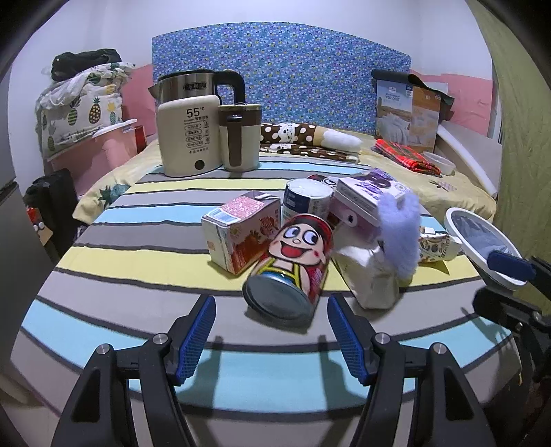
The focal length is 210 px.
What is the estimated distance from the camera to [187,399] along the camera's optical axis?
0.326 ft

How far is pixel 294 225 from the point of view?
0.562 feet

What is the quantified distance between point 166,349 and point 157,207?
10.64 inches

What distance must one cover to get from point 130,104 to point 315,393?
5.804 feet

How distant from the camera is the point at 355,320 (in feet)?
0.286

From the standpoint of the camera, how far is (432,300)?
0.543 ft

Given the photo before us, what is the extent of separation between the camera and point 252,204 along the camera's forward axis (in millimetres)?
190

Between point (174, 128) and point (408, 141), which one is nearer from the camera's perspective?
point (174, 128)

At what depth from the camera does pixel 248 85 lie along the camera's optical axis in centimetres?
113.3

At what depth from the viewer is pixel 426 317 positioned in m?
0.150

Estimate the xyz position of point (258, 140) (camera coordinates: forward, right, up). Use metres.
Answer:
(0.390, -0.029, 0.200)

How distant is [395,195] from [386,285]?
8.0cm

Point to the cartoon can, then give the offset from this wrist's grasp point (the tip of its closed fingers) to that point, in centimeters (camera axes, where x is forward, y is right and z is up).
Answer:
[289, 272], offset (-0.2, 1.0, 1.6)

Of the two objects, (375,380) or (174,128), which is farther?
(174,128)

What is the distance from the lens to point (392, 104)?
102.3 centimetres

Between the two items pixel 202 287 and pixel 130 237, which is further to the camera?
pixel 130 237

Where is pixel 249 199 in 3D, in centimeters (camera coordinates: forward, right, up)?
(19.6, -2.2, 3.9)

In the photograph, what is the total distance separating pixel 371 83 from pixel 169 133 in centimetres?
155.0
